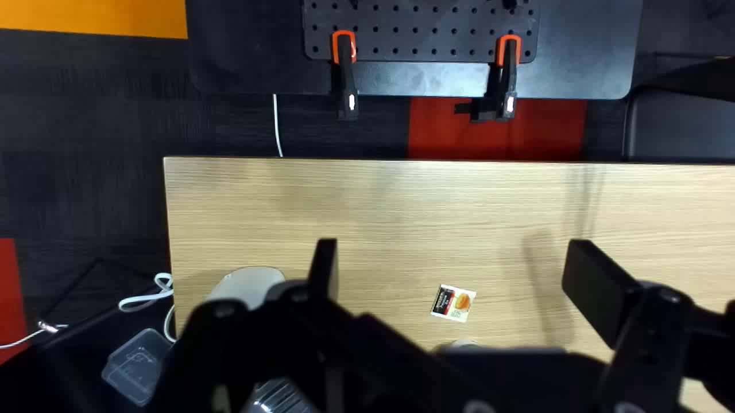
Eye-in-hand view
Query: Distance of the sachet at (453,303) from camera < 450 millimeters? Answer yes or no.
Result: no
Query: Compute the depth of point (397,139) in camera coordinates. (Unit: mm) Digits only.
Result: 1461
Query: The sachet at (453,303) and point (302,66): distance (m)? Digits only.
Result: 0.450
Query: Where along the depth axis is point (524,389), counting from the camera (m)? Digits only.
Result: 0.085
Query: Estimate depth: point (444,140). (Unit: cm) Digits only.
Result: 148.0
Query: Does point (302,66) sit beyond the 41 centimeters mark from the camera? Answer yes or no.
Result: yes
